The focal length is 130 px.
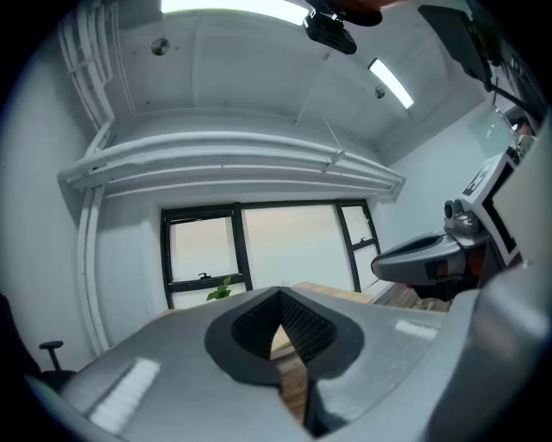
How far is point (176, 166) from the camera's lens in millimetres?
935

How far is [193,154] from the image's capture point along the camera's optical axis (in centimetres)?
94.3

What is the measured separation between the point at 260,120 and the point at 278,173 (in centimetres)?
98.6

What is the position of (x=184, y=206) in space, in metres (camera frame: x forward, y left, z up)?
(1.334, 1.137, 0.175)

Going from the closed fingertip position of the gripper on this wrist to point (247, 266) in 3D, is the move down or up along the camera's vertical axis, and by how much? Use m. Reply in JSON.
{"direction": "down", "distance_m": 0.451}

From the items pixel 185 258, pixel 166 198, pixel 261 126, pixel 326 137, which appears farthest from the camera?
pixel 326 137

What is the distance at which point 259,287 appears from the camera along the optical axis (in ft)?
4.693

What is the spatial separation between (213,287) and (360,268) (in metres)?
2.241

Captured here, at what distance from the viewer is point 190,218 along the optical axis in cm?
135.1

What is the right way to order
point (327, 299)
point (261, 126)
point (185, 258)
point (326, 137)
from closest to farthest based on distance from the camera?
point (327, 299) < point (185, 258) < point (261, 126) < point (326, 137)

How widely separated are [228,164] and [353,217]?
220.2 cm

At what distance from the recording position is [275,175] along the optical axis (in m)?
1.542

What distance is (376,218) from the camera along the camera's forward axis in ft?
7.372

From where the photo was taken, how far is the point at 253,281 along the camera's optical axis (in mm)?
1432

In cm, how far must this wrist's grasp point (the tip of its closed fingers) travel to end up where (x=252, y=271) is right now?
149.6

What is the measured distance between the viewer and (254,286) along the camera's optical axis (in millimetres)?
1422

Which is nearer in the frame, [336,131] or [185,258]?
[185,258]

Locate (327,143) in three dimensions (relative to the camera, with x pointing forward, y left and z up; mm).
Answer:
(1996, -825, 1359)

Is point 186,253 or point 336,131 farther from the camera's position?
point 336,131

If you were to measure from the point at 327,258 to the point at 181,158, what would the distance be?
83.92 inches

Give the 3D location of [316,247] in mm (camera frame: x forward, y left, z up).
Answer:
(1835, -540, -378)

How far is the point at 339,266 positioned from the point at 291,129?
229.5 centimetres

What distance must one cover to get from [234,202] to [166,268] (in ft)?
3.608

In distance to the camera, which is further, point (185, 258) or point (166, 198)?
point (185, 258)

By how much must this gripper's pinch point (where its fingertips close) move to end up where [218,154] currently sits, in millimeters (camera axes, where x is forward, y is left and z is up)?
(914, 556, 649)

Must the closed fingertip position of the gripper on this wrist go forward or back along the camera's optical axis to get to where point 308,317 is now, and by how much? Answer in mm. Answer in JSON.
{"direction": "back", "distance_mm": 38}

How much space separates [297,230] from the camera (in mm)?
1815
